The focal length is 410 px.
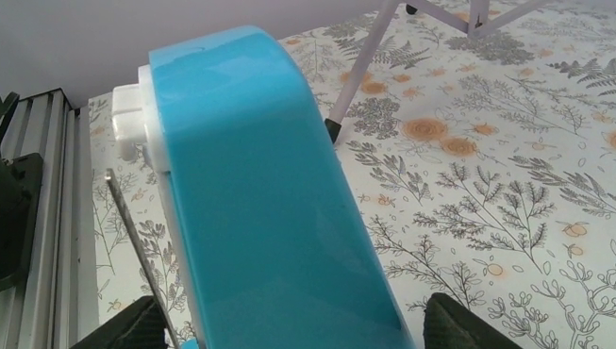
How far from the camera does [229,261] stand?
0.070 m

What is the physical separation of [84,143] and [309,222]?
1.588 ft

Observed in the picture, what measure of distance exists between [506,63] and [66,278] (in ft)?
1.669

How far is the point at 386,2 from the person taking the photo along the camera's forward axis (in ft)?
1.205

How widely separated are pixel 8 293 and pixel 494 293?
0.344 metres

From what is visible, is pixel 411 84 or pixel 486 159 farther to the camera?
pixel 411 84

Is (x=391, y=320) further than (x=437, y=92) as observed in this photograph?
No

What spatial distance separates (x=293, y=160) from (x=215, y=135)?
0.044 feet

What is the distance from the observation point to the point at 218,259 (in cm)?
6.9

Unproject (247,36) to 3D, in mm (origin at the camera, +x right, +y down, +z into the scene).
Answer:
(-12, -27, 79)

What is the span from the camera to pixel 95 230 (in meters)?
0.343

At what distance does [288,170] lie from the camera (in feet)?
0.221

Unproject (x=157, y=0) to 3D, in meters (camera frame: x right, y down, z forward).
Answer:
(-0.226, -0.260, 0.594)

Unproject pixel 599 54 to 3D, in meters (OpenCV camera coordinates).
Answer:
(0.334, -0.138, 0.477)

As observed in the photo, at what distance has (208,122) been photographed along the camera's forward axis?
62 millimetres

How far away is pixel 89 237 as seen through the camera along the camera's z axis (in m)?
0.338

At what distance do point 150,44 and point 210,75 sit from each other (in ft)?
2.062

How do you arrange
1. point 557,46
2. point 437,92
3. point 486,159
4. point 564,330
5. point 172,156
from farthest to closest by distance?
point 557,46
point 437,92
point 486,159
point 564,330
point 172,156

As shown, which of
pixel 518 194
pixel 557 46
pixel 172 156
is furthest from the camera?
pixel 557 46

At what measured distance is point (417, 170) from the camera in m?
0.353

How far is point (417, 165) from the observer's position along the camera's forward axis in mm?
359

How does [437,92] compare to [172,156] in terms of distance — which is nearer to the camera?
[172,156]

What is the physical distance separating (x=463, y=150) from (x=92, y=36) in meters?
0.539
